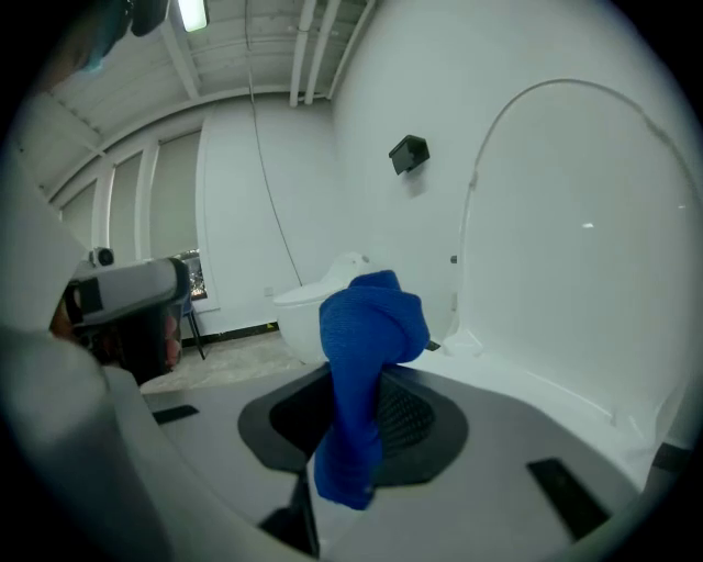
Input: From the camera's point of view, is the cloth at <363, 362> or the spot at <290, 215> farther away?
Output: spot at <290, 215>
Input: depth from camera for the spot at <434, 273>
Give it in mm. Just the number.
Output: 755
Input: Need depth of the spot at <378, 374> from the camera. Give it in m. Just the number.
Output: 0.089
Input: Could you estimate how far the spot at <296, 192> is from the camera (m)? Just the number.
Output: 1.482
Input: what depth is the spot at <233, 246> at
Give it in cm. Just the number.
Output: 135.2
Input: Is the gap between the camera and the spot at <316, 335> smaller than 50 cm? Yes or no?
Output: No.
